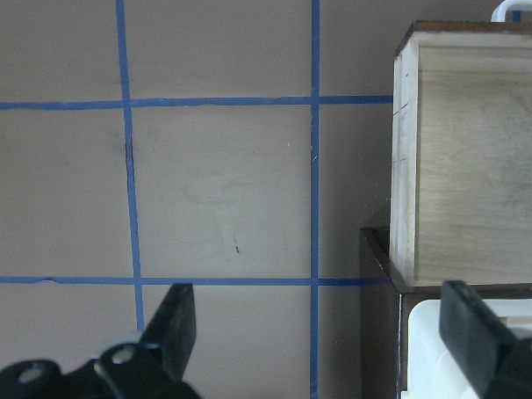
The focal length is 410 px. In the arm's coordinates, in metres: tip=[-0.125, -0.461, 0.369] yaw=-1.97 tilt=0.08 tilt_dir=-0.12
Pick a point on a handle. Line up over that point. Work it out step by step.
Handle: at (520, 3)
Spot straight below the gripper: (309, 178)
Offset right in the picture ≈ 0.189 m
Offset up in the picture ≈ 0.170 m
Picture right, in the arm's axes = (cos(yaw), sin(yaw)) = (cos(-1.97), sin(-1.97)) = (-0.389, -0.921)
Picture up, in the arm's axes = (-sin(yaw), cos(yaw)) = (0.921, -0.389)
Move = offset right × picture right + offset up × picture up = 0.189 × (-0.389, -0.921) + 0.170 × (0.921, -0.389) = (0.083, -0.240) m
New position = tip + move = (-0.125, -0.461) + (0.083, -0.240) = (-0.042, -0.701) m
Distance to move = √(0.083² + (-0.240)²) = 0.254 m
Lined up to begin with (within 0.02 m)? 0.254 ≥ 0.02, so no
